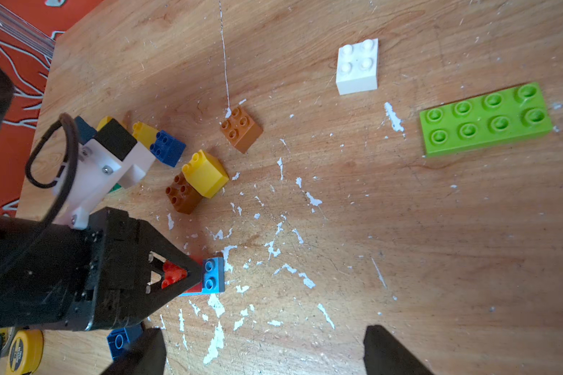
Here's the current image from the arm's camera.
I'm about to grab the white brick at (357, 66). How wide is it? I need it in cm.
3.2
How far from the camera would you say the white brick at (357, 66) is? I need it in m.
0.202
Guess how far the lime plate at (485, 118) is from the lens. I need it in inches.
6.3
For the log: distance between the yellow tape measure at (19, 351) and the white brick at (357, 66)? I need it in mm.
564
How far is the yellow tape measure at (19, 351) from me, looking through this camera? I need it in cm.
35.9
